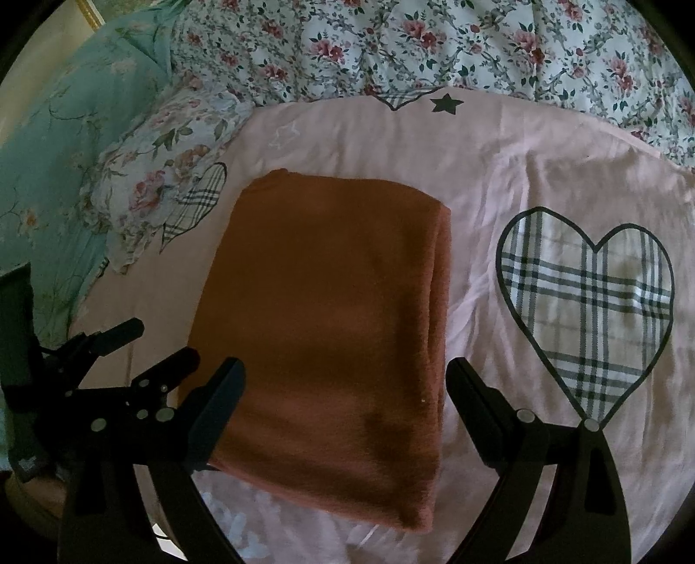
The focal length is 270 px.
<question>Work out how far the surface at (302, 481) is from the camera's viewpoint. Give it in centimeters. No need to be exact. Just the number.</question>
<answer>14</answer>
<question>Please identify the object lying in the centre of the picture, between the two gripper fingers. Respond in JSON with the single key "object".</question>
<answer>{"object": "folded cloth"}</answer>
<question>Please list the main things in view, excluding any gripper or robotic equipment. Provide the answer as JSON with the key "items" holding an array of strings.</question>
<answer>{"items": ["folded reddish-brown cloth", "pink sheet with a plaid heart design", "white fabric with a floral pattern", "teal floral fabric"]}</answer>
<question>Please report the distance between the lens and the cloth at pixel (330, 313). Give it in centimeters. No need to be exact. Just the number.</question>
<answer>19</answer>
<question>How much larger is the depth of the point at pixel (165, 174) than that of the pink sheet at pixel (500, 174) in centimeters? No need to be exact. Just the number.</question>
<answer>21</answer>
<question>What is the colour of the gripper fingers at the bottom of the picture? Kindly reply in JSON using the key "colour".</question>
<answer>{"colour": "black"}</answer>
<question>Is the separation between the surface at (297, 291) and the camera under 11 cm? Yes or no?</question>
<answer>no</answer>
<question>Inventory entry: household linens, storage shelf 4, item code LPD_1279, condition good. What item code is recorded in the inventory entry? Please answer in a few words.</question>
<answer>LPD_1279</answer>
